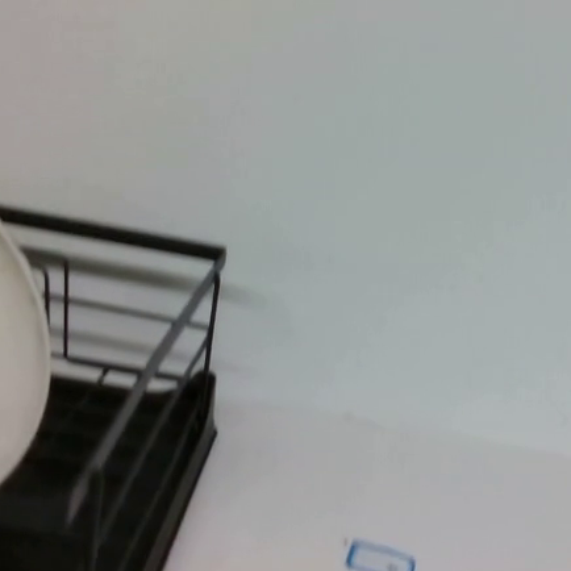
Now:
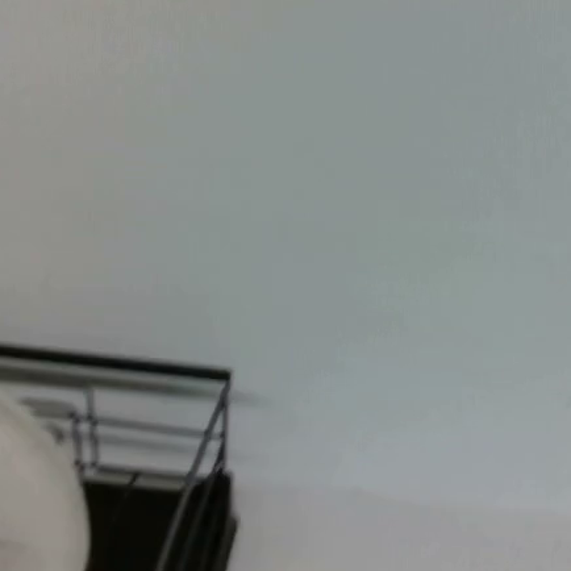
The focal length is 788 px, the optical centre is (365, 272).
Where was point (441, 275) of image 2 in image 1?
[466, 148]
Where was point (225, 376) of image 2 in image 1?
[215, 255]
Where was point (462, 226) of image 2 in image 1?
[493, 91]
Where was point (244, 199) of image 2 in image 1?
[253, 46]
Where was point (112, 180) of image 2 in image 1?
[107, 16]
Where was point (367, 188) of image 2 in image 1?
[391, 40]
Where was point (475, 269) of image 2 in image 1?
[504, 142]
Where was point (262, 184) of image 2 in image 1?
[274, 29]
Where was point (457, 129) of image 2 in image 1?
out of view
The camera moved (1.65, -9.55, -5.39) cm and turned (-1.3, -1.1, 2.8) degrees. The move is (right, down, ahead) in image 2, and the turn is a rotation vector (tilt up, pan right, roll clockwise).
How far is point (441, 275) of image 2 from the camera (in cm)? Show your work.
Same point in image 1: (466, 148)
Lens distortion: small
Corrected for the turn = (466, 148) rotated by (1.3, 1.1, -2.8) degrees = (475, 124)
Parallax in y = 124 - 275 = -151 px
Pixels from centre = 124 - 272 = -148 px
Depth = (focal length * move down - pixels from centre * move ahead) / parallax = (788 * (-9.55) - (-148) * (-5.39)) / (-151) = (-7525.4 - 797.72) / (-151) = -8323.12 / (-151) = 55.1 cm
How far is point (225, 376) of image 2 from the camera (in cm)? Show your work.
Same point in image 1: (215, 255)
Lens distortion: small
Corrected for the turn = (215, 255) rotated by (1.3, 1.1, -2.8) degrees = (229, 244)
Parallax in y = 244 - 376 = -132 px
Pixels from centre = 244 - 272 = -28 px
Depth = (focal length * move down - pixels from centre * move ahead) / parallax = (788 * (-9.55) - (-28) * (-5.39)) / (-132) = (-7525.4 - 150.92) / (-132) = -7676.32 / (-132) = 58.2 cm
